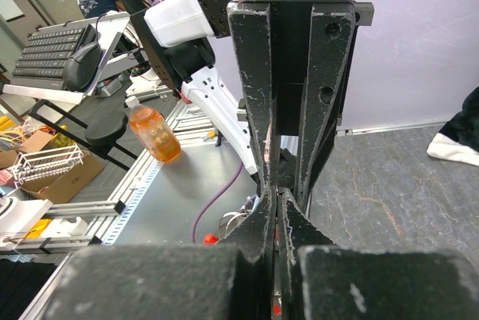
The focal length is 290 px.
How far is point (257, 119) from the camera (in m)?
0.16
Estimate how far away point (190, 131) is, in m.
0.96
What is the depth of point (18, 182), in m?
2.21
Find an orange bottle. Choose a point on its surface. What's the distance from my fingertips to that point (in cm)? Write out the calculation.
Where the fingertips would meet: pixel (277, 193), depth ≈ 15.0 cm
Orange bottle: pixel (148, 123), depth ≈ 77.2 cm
Ahead = object depth − fingertip depth = 77.2 − 15.0 = 62.2 cm
Right of the fingertips ≈ -35.6 cm
Down from the fingertips ≈ -11.7 cm
Total distance = √(ahead² + right² + down²) = √(62.2² + (-35.6)² + (-11.7)²) = 72.6 cm
